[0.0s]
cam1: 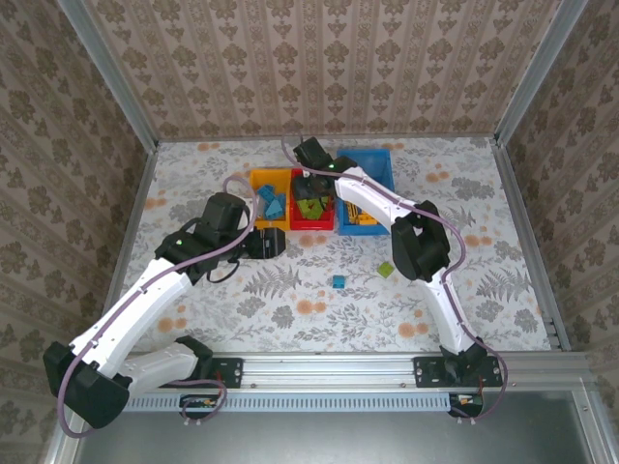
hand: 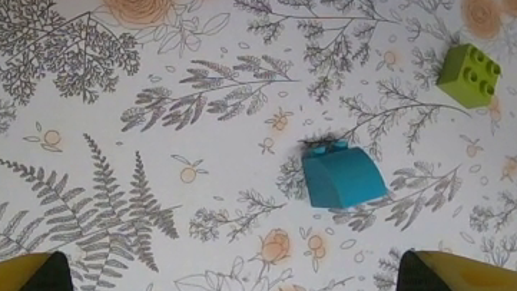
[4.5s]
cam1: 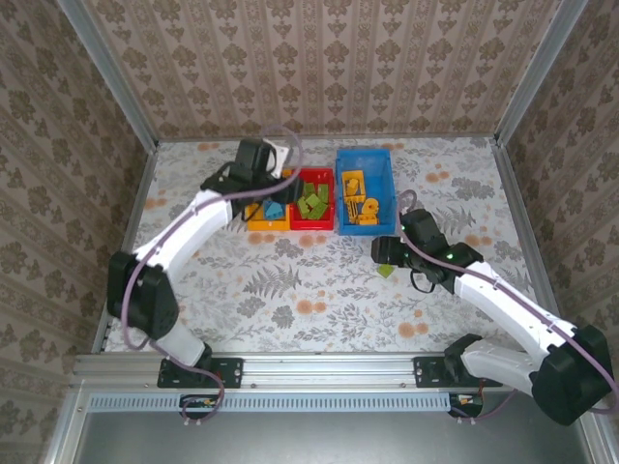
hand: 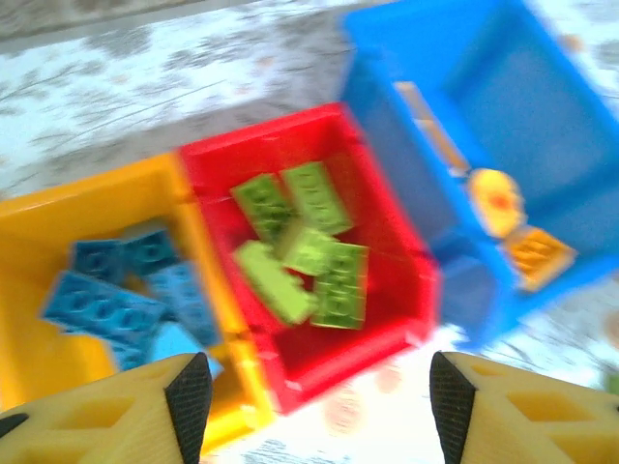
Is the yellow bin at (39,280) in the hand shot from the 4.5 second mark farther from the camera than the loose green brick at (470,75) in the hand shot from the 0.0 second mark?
nope
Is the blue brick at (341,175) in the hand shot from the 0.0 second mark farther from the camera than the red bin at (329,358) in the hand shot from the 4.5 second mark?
yep
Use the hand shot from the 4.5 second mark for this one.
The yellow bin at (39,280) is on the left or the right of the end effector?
left
